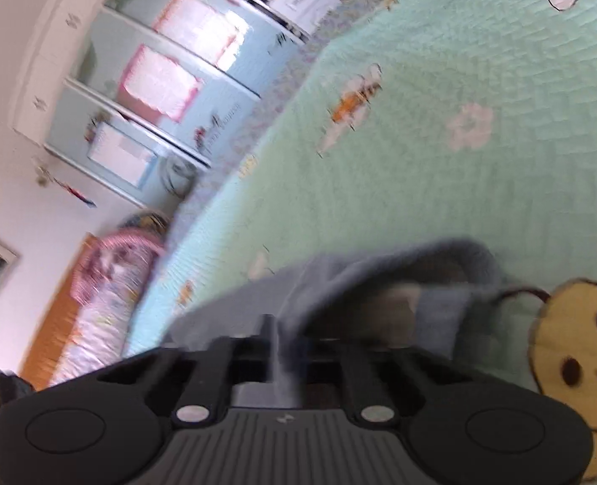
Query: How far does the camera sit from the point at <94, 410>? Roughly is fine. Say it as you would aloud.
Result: Forty-eight millimetres.
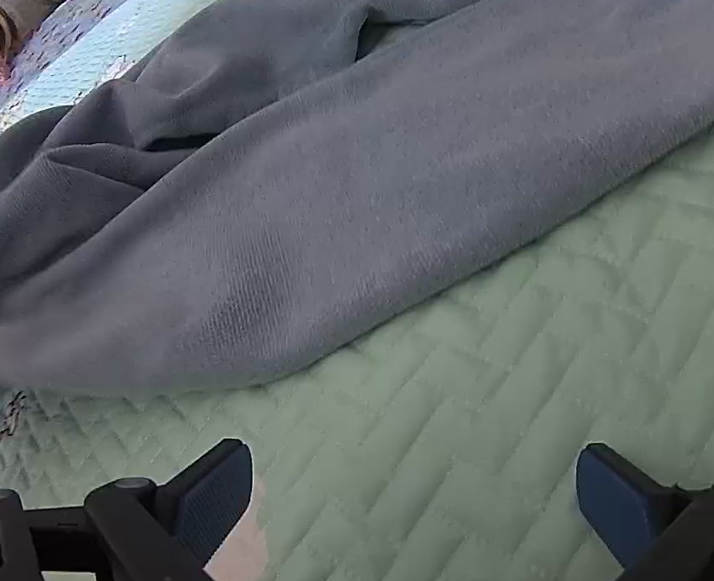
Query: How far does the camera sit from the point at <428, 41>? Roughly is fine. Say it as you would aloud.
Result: Two hundred ninety-nine millimetres.
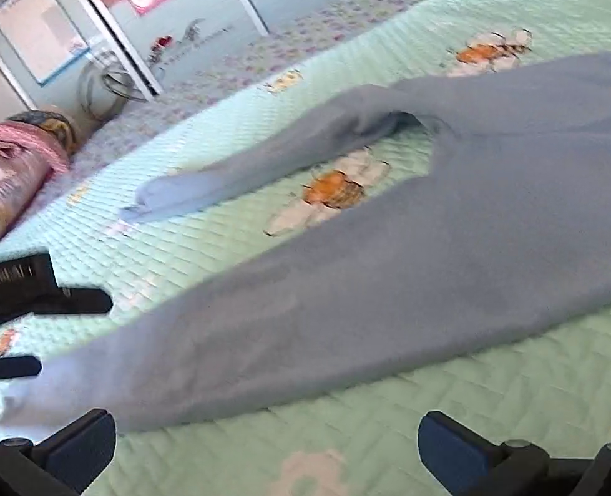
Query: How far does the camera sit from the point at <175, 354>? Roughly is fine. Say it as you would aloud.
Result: Three hundred seventy-seven millimetres.
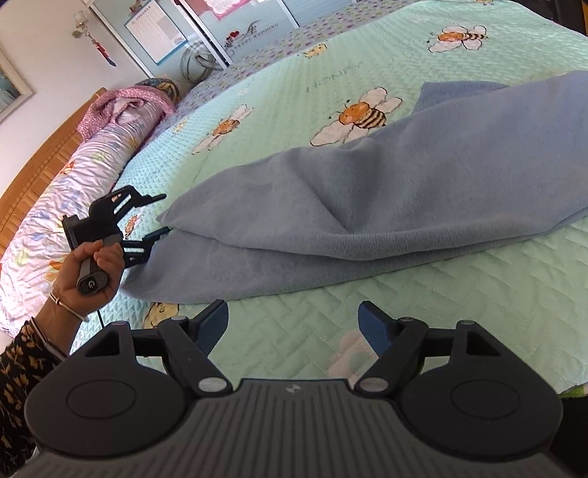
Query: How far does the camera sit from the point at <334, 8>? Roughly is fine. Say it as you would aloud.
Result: One thousand six hundred ninety-seven millimetres.
